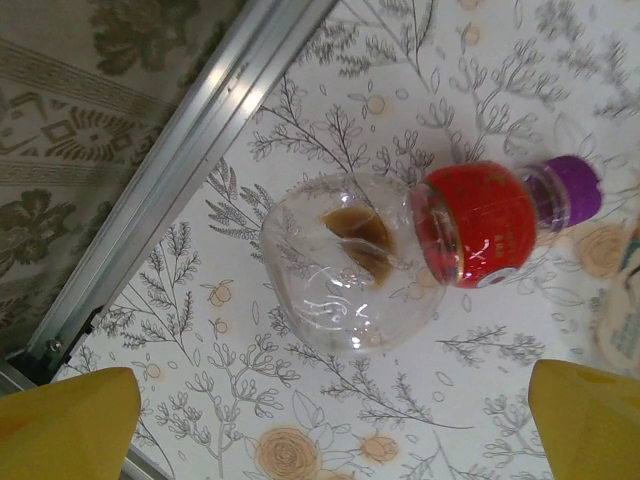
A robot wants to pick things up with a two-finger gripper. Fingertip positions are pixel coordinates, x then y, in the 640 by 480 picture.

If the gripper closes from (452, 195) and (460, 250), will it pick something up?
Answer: No

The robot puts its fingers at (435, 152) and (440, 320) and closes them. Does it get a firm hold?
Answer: Yes

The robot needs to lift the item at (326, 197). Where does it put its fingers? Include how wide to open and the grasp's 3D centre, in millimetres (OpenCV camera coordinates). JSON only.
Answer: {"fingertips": [[423, 340], [437, 150]], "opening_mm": 90, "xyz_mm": [50, 4, 181]}

